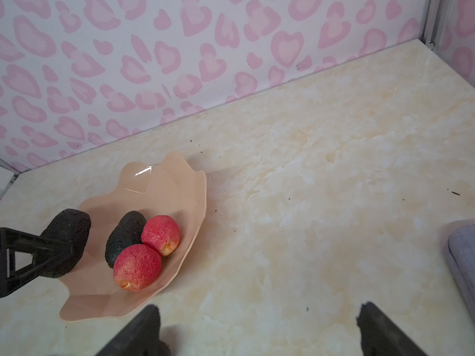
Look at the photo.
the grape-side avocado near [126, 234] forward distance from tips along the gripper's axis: 0.216 m
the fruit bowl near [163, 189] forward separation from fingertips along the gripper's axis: 0.309 m
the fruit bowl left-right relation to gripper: left
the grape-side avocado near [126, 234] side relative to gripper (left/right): left
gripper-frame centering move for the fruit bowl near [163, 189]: 0.164 m to the left; 0.109 m down
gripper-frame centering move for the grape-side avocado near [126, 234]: 0.190 m to the left; 0.130 m down
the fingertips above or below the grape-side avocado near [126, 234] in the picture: below
